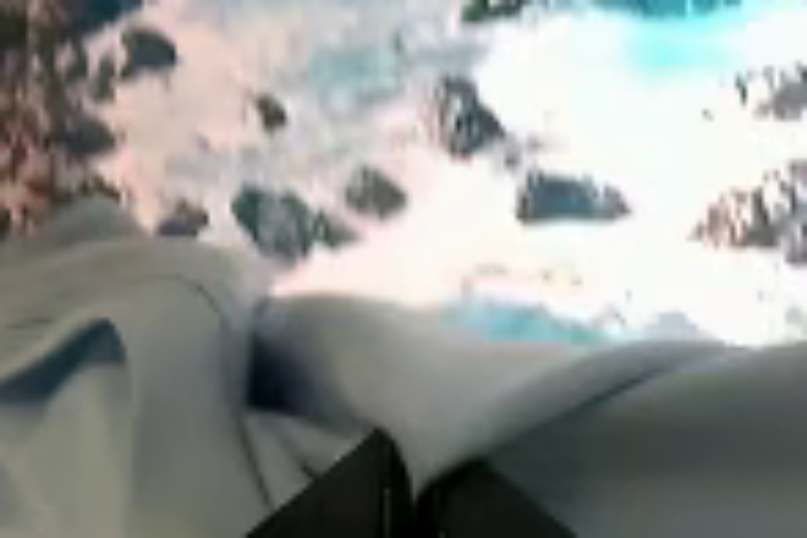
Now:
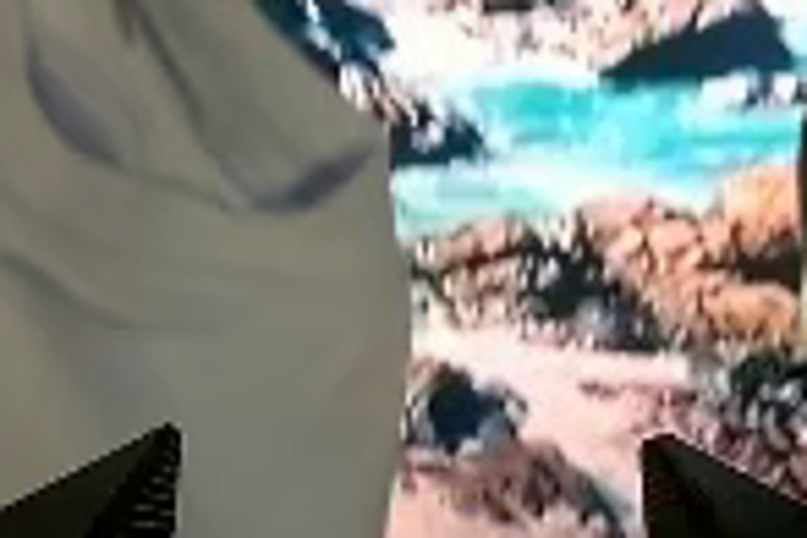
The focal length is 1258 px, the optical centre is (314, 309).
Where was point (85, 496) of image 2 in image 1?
on the gripper
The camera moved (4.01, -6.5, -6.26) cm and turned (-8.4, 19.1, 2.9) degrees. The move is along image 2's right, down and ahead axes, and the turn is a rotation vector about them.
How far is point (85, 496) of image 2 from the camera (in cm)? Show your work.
Match in image 1: it moves with the camera, so can't triangulate
Depth by eye ~ 15.1 cm
